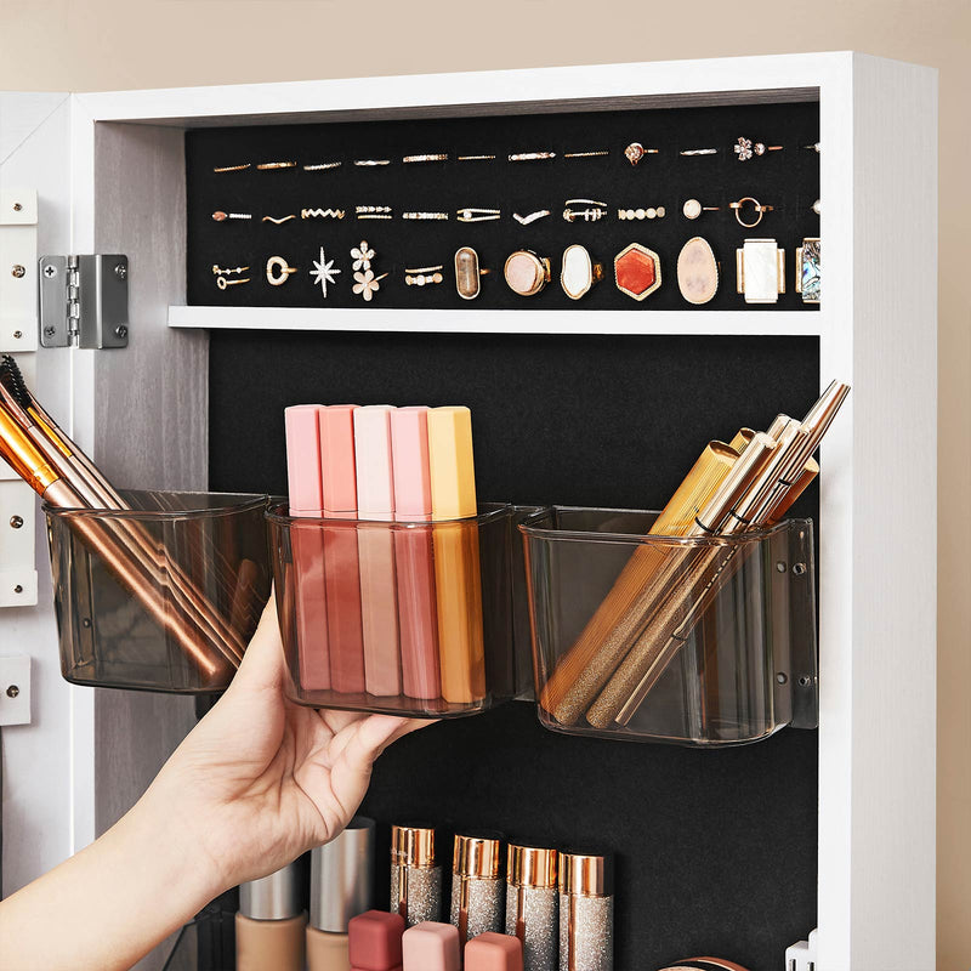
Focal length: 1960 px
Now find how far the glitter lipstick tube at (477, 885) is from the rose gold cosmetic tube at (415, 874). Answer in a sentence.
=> In the real scene, the rose gold cosmetic tube at (415, 874) and the glitter lipstick tube at (477, 885) are separated by 3.3 centimetres, point to point.
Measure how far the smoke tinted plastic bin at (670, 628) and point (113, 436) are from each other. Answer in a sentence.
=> The distance from the smoke tinted plastic bin at (670, 628) to point (113, 436) is 29.7 centimetres.
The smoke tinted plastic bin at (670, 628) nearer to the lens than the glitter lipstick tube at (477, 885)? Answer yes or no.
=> Yes
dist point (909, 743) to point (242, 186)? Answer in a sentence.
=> A string stretched from point (909, 743) to point (242, 186) would measure 39.6 centimetres.
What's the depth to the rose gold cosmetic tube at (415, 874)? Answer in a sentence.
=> The range from the camera to the rose gold cosmetic tube at (415, 874) is 89.0 centimetres.
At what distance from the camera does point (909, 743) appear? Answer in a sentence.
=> The z-distance from the camera to point (909, 743) is 80.5 centimetres.
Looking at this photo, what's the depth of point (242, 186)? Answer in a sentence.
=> The camera depth at point (242, 186) is 91.9 centimetres.
